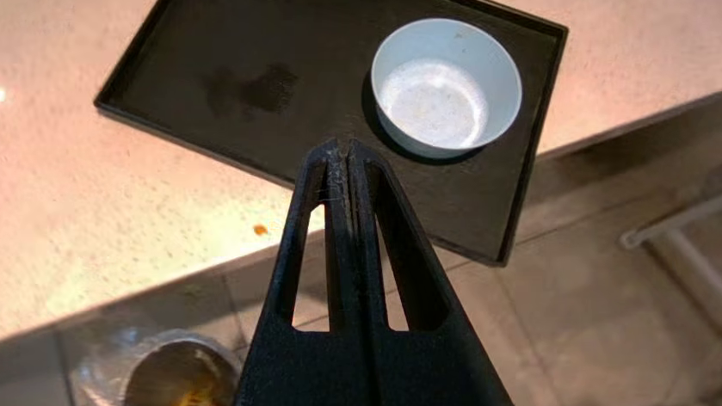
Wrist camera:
So which is further, the trash bin at (172, 396) or the surface at (3, 218)? Answer in JSON. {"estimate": "trash bin at (172, 396)"}
Tell me how far into the scene the surface at (570, 302) sits, measured from the camera. (in metres) Roughly is fine. Answer in JSON. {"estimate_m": 1.36}
Is distance camera to the surface at (231, 207) smaller than 0.3 m? Answer in JSON. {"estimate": false}
Which one is less deep in the scene, the surface at (551, 122) or the surface at (549, 355)? Answer in JSON. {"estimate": "surface at (551, 122)"}
